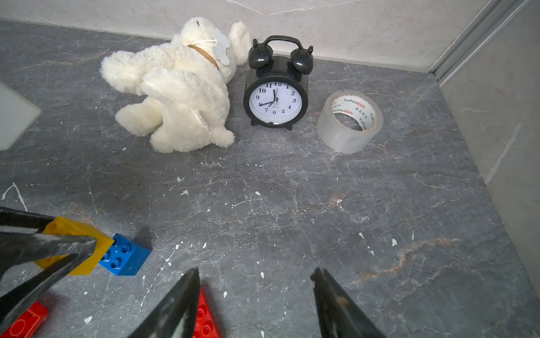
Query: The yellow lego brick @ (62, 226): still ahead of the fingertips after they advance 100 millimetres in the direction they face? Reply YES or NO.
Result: NO.
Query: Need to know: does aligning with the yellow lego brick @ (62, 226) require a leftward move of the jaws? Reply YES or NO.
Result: YES.
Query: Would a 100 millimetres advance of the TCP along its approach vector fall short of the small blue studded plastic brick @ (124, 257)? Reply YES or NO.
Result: NO.
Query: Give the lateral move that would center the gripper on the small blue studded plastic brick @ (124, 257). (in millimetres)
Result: left: 148
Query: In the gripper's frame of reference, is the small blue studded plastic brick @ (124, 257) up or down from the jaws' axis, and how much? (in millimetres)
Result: down: 83
